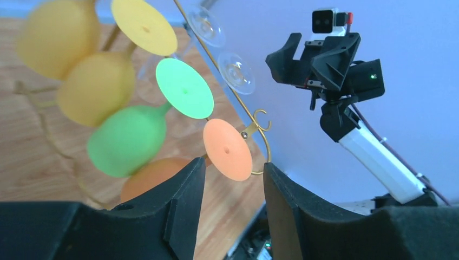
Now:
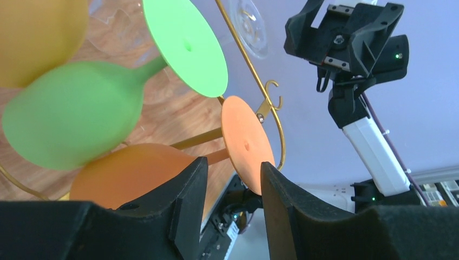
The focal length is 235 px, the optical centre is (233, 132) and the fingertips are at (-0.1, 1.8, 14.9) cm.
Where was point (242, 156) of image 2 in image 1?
[221, 157]
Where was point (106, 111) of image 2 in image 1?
[140, 133]
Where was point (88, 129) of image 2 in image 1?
[132, 145]
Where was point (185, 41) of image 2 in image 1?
[183, 88]
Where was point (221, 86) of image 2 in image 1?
[207, 112]
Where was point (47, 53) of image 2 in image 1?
[111, 104]
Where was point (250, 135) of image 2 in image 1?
[229, 143]
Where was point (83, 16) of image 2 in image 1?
[132, 81]
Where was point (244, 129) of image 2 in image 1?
[223, 138]
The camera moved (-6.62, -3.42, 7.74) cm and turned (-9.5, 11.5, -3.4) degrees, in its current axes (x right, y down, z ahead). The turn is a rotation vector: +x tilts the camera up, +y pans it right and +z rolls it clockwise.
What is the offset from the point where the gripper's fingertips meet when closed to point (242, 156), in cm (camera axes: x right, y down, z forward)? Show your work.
Same point in image 1: (221, 157)
Lens distortion: small
Corrected for the turn = (221, 157) rotated by (9.5, -11.5, 3.4) degrees = (172, 116)
Shift in x = 172 - 242 = -70 px
Pixels from centre = 172 - 233 = -61 px
Depth = (focal length * move right - pixels from centre * move ahead) / shift = (235 * (-6.62) - (-61) * 7.74) / (-70) = (-1555.7 - (-472.14)) / (-70) = -1083.56 / (-70) = 15.5 cm
Right of the camera = (x - centre x) * depth / focal length = (242 - 233) * 15.5 / 235 = 0.6 cm
Down from the camera = (y - centre y) * depth / focal length = (156 - 132) * 15.5 / 235 = 1.6 cm
From the fingertips = (right, down, depth) - fingertips = (0.6, 1.6, 15.5) - (-0.1, 1.8, 14.9) = (0.7, -0.2, 0.6) cm
Between the fingers? maybe
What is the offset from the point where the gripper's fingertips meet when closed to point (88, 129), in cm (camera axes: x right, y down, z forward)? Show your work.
Same point in image 1: (132, 145)
Lens distortion: small
Corrected for the turn = (132, 145) rotated by (9.5, -11.5, 3.4) degrees = (69, 97)
Shift in y = 97 - 129 = -32 px
Pixels from centre = 97 - 132 = -35 px
Depth = (focal length * move down - pixels from centre * move ahead) / shift = (235 * (-3.42) - (-35) * 7.74) / (-32) = (-803.7 - (-270.9)) / (-32) = -532.8 / (-32) = 16.6 cm
Right of the camera: about -10.4 cm
Down from the camera: about -0.2 cm
From the fingertips = (right, down, depth) - fingertips = (-10.4, -0.2, 16.6) - (-0.1, 1.8, 14.9) = (-10.3, -2.0, 1.7) cm
Between the fingers? no
